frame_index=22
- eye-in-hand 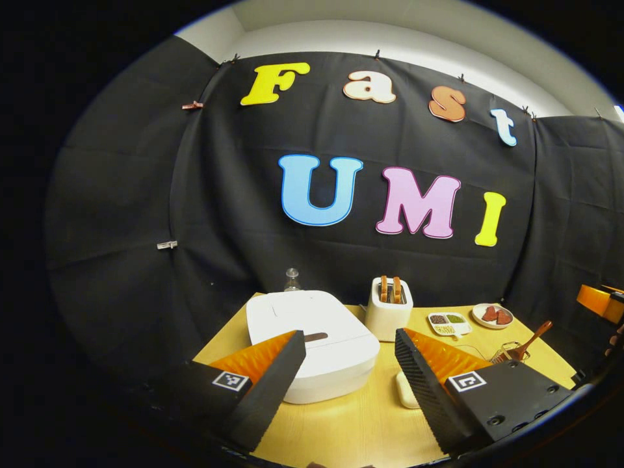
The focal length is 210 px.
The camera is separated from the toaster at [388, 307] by 51.1 centimetres.
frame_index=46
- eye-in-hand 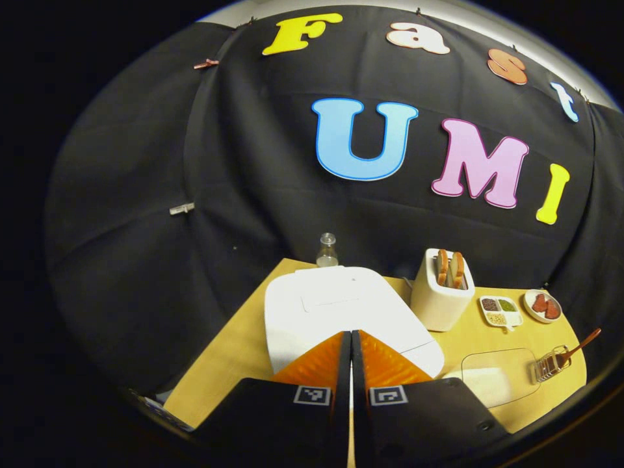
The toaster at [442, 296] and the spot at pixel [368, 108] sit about 63.8 centimetres from each other.
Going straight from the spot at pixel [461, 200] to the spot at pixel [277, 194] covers 62.4 centimetres.
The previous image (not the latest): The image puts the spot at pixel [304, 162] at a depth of 79.9 centimetres.
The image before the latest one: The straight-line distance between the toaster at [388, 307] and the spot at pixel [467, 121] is 98.1 centimetres.
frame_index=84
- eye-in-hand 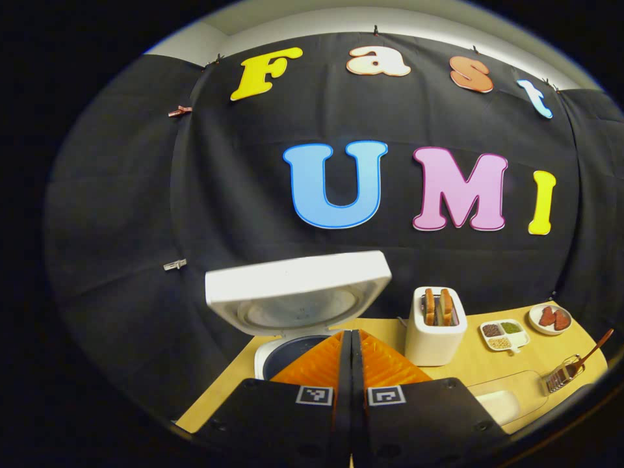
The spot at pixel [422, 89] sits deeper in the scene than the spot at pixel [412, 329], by 9.0 centimetres.
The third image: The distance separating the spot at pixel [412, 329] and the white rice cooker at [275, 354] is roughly 30.8 centimetres.
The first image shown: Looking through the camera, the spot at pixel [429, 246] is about 74.4 centimetres away.
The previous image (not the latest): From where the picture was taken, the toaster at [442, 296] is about 36.7 centimetres away.
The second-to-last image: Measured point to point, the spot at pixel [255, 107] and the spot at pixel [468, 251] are 97.0 centimetres apart.
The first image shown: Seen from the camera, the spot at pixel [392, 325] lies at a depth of 51.8 centimetres.
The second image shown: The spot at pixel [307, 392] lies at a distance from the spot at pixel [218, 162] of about 81.5 centimetres.
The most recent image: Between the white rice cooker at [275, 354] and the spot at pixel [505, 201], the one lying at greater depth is the spot at pixel [505, 201].
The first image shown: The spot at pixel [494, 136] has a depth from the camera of 58.7 centimetres.
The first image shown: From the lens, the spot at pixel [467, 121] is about 62.5 centimetres away.
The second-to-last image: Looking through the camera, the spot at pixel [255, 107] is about 58.7 centimetres away.
